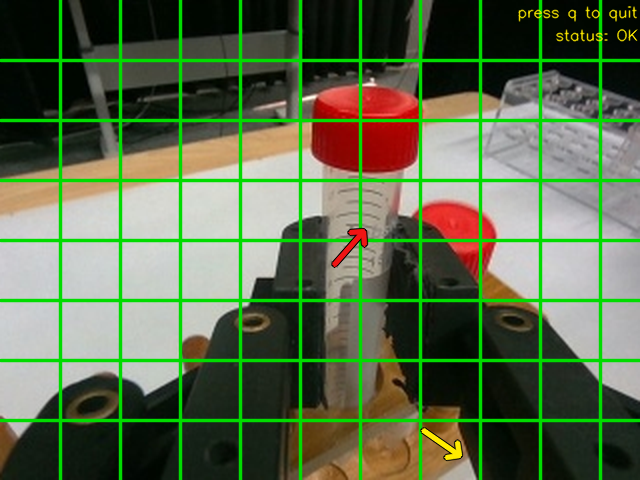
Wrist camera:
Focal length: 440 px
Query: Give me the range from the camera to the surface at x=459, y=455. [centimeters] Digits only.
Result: 18.2
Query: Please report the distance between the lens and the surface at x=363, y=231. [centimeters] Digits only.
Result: 8.1
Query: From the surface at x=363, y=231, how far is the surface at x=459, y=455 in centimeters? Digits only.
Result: 14.5
